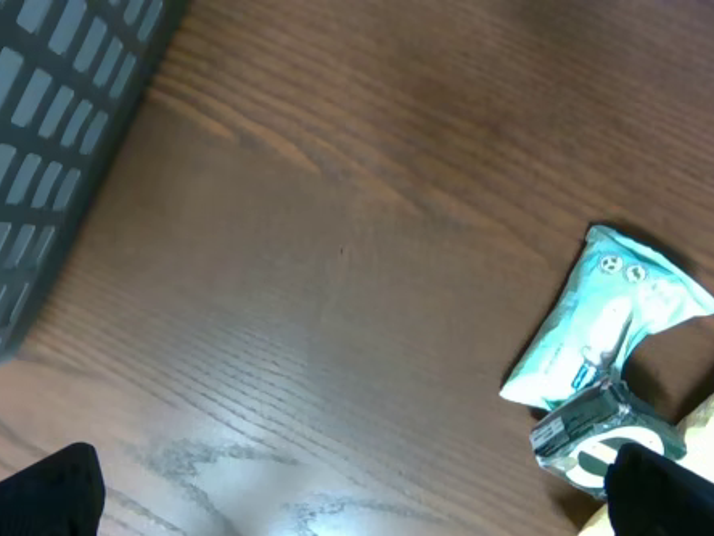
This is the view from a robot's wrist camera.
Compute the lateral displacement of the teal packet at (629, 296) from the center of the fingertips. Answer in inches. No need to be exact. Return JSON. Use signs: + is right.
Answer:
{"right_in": 7}
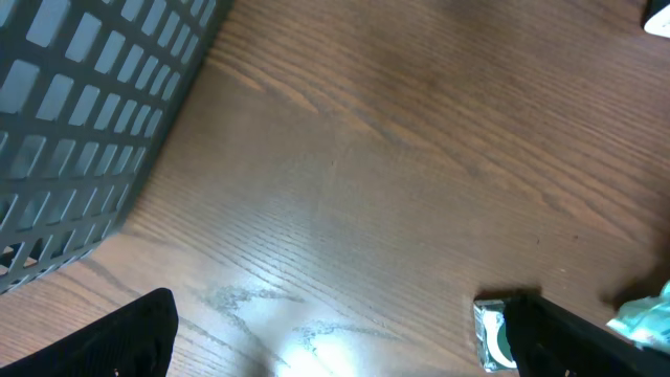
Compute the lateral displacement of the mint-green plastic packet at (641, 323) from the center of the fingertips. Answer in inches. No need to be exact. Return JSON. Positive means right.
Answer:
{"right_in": 11}
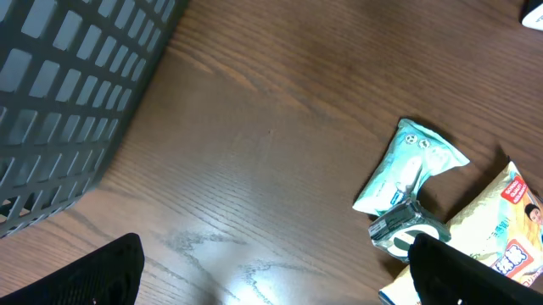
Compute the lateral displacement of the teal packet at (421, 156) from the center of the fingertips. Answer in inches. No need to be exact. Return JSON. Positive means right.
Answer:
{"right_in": 7}
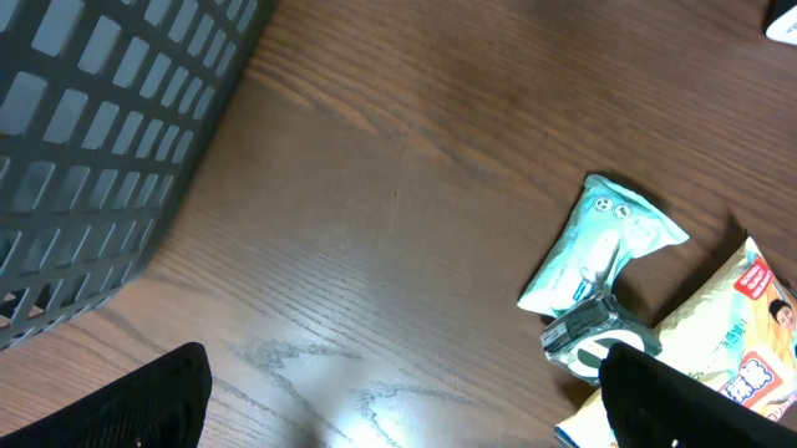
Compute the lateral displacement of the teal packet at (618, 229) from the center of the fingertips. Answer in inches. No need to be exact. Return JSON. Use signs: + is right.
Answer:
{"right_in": 7}
